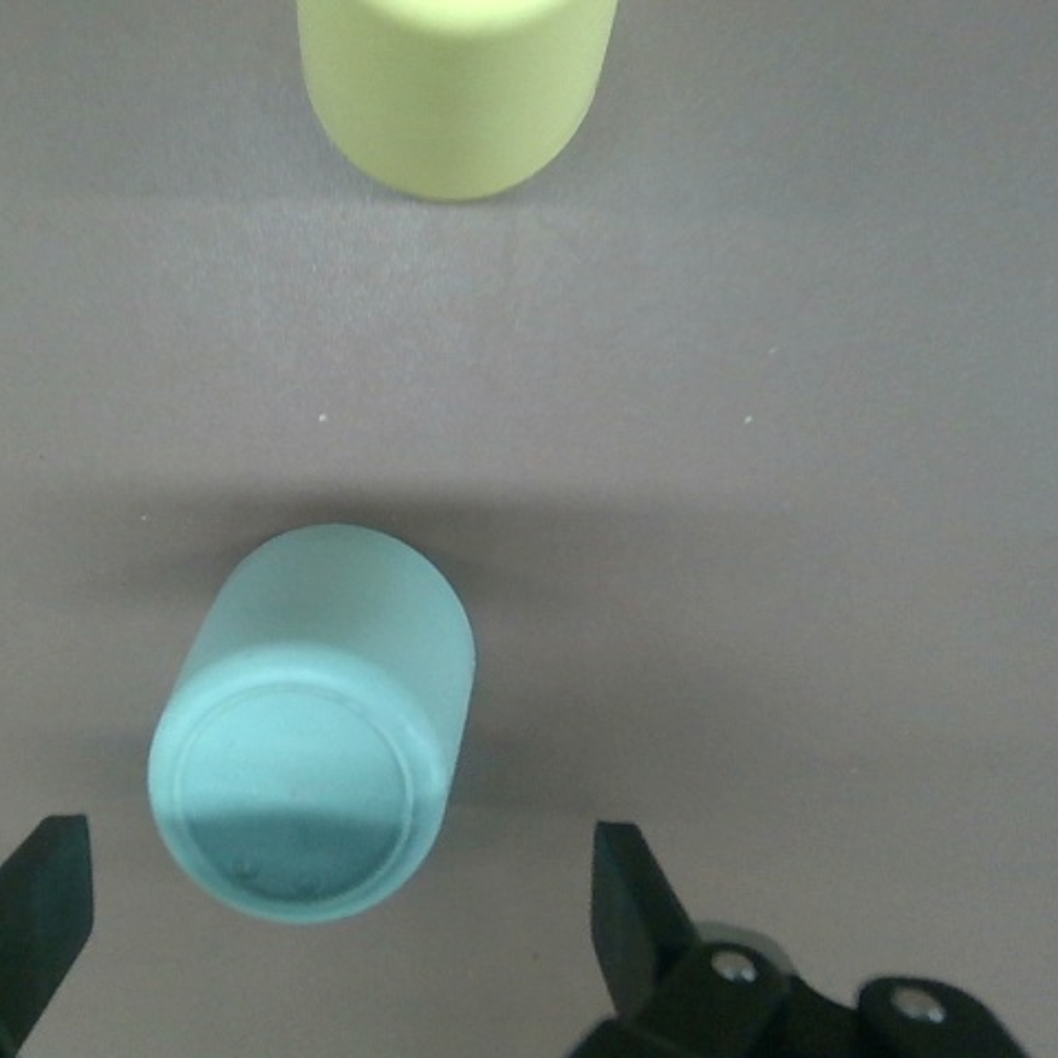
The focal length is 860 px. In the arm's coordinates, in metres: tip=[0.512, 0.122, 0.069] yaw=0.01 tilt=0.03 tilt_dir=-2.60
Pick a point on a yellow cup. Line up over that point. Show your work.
Yellow cup: pixel (448, 98)
Where the gripper would land: (350, 842)
Error right in the picture ≈ 0.021 m
Error up in the picture ≈ 0.144 m
Picture right, in the arm's axes = (cos(yaw), sin(yaw)) = (cos(0.01), sin(0.01)) = (1.000, 0.010)
Picture up, in the arm's axes = (-sin(yaw), cos(yaw)) = (-0.010, 1.000)
Move = error right * picture right + error up * picture up = 0.021 * (1.000, 0.010) + 0.144 * (-0.010, 1.000) = (0.020, 0.144) m
Target = tip + move = (0.512, 0.122) + (0.020, 0.144) = (0.532, 0.266) m
Length of the move = sqrt(0.020^2 + 0.144^2) = 0.145 m
Lined up to begin with (within 0.02 m)? 0.145 >= 0.02, so no
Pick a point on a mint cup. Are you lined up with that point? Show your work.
Mint cup: pixel (305, 748)
Where the gripper would land: (350, 842)
Error right in the picture ≈ -0.007 m
Error up in the picture ≈ 0.023 m
Picture right, in the arm's axes = (cos(yaw), sin(yaw)) = (cos(0.01), sin(0.01)) = (1.000, 0.010)
Picture up, in the arm's axes = (-sin(yaw), cos(yaw)) = (-0.010, 1.000)
Move = error right * picture right + error up * picture up = -0.007 * (1.000, 0.010) + 0.023 * (-0.010, 1.000) = (-0.007, 0.023) m
Target = tip + move = (0.512, 0.122) + (-0.007, 0.023) = (0.505, 0.145) m
Length of the move = sqrt((-0.007)^2 + 0.023^2) = 0.024 m
Lined up (within 0.02 m)? 0.024 >= 0.02, so no
